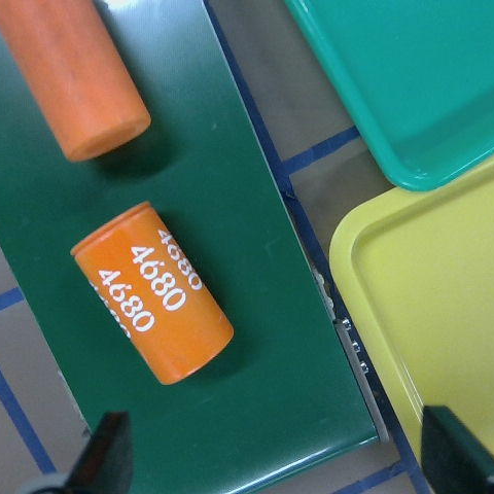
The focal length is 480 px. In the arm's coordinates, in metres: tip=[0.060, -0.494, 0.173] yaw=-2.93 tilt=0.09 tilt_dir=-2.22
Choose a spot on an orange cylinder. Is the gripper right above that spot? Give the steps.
Orange cylinder: at (61, 45)
Where the gripper would land: (247, 340)
Error right in the picture ≈ -0.088 m
Error up in the picture ≈ 0.150 m
Picture right, in the arm's axes = (cos(yaw), sin(yaw)) = (cos(-2.93), sin(-2.93)) = (-0.978, -0.210)
Picture up, in the arm's axes = (-sin(yaw), cos(yaw)) = (0.210, -0.978)
Move = error right × picture right + error up × picture up = -0.088 × (-0.978, -0.210) + 0.150 × (0.210, -0.978) = (0.118, -0.128) m
Target = tip + move = (0.060, -0.494) + (0.118, -0.128) = (0.178, -0.622) m
Distance to move = √(0.118² + (-0.128)²) = 0.174 m
Lined up (within 0.02 m)? 0.174 ≥ 0.02, so no
